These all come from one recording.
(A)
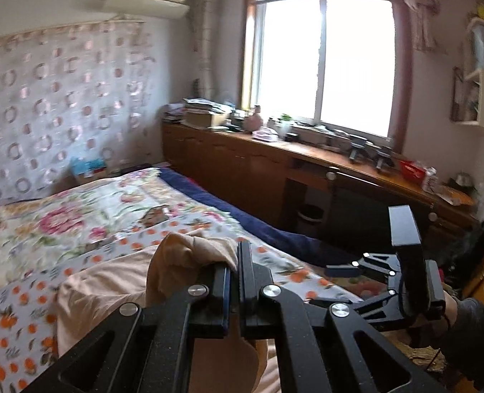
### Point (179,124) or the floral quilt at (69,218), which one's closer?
floral quilt at (69,218)

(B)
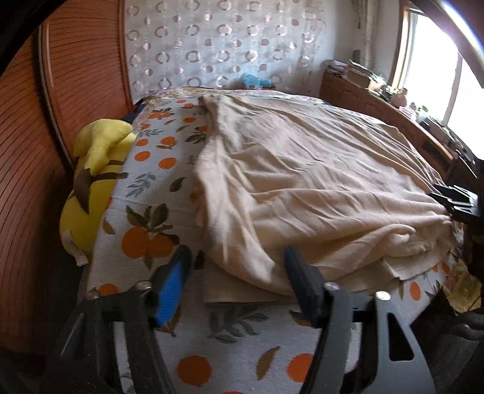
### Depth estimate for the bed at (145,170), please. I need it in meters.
0.17

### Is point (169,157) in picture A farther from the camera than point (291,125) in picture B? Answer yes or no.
yes

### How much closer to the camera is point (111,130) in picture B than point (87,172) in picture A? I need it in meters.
1.13

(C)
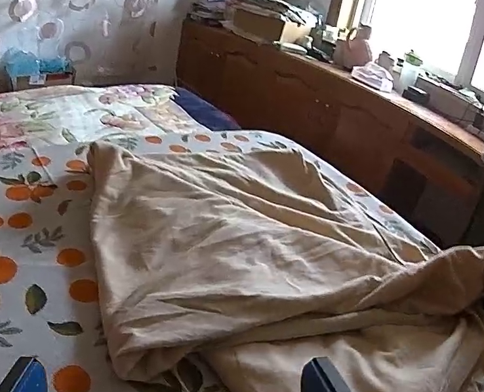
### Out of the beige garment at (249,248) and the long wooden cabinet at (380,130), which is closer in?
beige garment

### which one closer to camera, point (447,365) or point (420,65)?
point (447,365)

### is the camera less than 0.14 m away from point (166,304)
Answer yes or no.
no

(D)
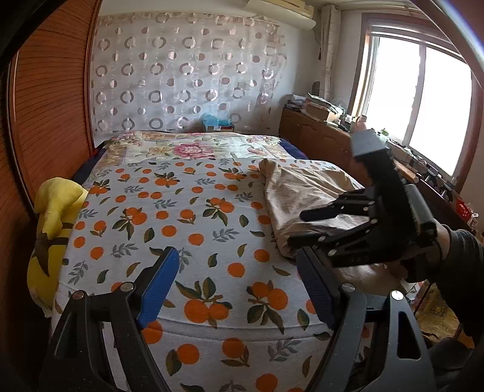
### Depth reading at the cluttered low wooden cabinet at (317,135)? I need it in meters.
1.60

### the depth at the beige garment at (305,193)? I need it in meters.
0.31

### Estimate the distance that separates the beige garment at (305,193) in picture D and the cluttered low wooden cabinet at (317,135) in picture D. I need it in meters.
1.57

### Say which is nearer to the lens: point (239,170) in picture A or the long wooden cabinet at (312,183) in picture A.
long wooden cabinet at (312,183) in picture A

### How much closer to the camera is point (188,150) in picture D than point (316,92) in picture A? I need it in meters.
0.39

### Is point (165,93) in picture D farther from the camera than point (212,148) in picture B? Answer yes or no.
yes

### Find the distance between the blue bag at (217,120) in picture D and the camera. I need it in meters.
1.78

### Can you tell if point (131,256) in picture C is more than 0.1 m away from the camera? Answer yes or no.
yes

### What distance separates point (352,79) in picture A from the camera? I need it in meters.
1.26

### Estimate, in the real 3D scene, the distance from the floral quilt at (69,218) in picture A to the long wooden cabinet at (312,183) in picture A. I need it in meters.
1.33

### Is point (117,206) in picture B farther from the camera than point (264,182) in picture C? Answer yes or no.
no

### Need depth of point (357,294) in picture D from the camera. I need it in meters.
0.06

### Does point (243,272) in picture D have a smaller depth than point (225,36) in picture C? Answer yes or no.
yes

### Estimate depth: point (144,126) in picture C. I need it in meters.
1.16

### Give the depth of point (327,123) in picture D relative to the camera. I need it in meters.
1.48

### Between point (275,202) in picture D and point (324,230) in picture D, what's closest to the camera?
point (324,230) in picture D

